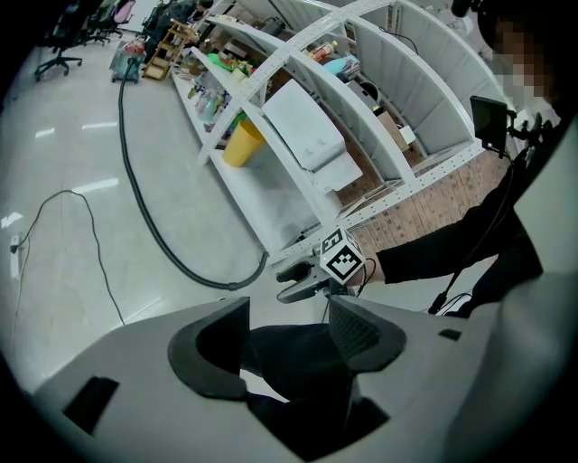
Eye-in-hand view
**Question:** What's the range from the camera to the surface at (267, 223) (centimeters)?
**Answer:** 98.6 centimeters

**Question:** What's the as-the-crow-flies distance from the surface at (267, 223) to the surface at (413, 203) (centimeters)?
**Answer:** 134.8 centimeters

**Question:** Checking: how far is the surface at (259, 214) from my camera right now (centimeters)?
**Answer:** 96.5 centimeters

**Question:** I need to know which of the surface at (317, 190) and the surface at (413, 203) is farther from the camera.
**Answer:** the surface at (413, 203)

